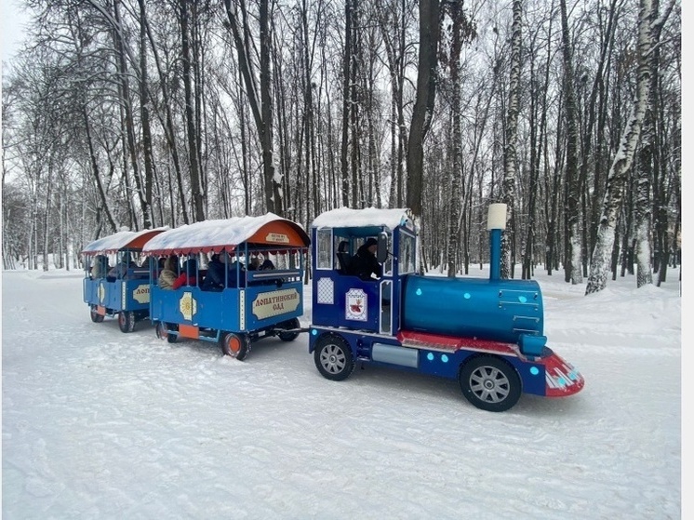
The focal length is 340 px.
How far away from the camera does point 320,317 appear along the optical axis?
19.1 ft

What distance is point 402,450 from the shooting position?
141 inches

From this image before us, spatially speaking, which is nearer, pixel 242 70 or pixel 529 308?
pixel 529 308

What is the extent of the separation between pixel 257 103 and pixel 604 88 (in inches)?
697

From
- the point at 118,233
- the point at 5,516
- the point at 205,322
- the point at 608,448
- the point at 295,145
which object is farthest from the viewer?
the point at 295,145

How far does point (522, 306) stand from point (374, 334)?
216cm

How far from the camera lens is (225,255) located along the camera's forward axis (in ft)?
22.4

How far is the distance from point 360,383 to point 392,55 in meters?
15.1

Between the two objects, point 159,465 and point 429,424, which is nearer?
point 159,465

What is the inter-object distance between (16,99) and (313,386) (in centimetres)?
2487

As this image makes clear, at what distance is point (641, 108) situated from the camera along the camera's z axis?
30.4 feet

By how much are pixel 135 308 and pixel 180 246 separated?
3762 mm

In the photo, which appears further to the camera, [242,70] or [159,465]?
[242,70]

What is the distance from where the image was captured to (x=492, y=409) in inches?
176

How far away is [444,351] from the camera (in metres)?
4.69

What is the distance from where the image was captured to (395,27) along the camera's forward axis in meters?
14.1

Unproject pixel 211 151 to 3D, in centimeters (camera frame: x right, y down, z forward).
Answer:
(-941, -757, 2333)

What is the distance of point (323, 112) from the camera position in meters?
20.9

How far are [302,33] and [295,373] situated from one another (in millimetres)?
15357

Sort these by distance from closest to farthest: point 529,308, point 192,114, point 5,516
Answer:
point 5,516, point 529,308, point 192,114

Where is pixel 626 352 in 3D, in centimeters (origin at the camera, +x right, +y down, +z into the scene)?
(546, 180, 655)

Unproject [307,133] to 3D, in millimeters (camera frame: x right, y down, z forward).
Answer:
(-2000, -6399, 16969)

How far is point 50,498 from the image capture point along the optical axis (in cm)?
292
